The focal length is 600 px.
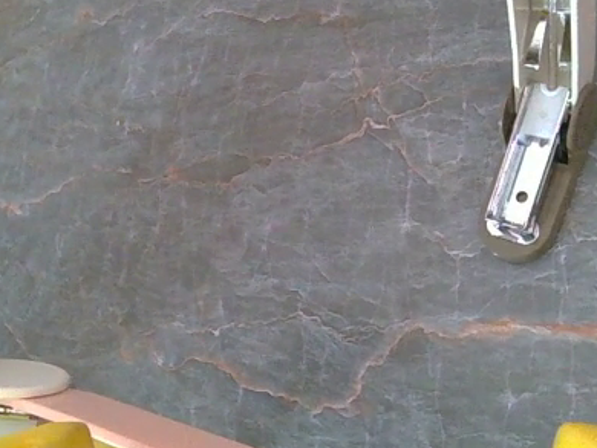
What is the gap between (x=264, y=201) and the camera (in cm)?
29.5

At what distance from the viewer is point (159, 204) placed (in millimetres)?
339

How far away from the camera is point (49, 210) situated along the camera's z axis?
40.1 cm

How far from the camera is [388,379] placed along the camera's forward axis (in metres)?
0.235

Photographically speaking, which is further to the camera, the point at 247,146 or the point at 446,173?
the point at 247,146

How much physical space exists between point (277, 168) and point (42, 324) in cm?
19.1

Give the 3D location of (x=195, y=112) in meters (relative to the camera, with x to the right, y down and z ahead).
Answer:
(-0.058, -0.063, 0.341)

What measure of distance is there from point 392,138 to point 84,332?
8.32 inches

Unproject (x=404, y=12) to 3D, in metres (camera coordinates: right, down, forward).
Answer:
(0.049, -0.097, 0.274)

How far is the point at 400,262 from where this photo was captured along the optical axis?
24.5 centimetres

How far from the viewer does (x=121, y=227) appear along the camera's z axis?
13.90 inches

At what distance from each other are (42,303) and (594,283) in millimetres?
320

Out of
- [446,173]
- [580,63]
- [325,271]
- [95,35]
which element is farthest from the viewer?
[95,35]

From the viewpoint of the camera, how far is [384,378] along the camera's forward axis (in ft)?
0.773

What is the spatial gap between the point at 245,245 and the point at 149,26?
0.179m

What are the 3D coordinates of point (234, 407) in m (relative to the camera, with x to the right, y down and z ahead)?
(-0.029, 0.084, 0.274)

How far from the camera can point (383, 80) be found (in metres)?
0.272

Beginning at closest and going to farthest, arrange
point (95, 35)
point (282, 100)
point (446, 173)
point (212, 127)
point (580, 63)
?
point (580, 63) → point (446, 173) → point (282, 100) → point (212, 127) → point (95, 35)

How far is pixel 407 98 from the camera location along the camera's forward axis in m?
0.262

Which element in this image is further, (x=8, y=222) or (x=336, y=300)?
(x=8, y=222)

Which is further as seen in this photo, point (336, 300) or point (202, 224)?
point (202, 224)

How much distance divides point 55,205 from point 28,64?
0.139m

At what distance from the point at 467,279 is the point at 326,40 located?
142mm
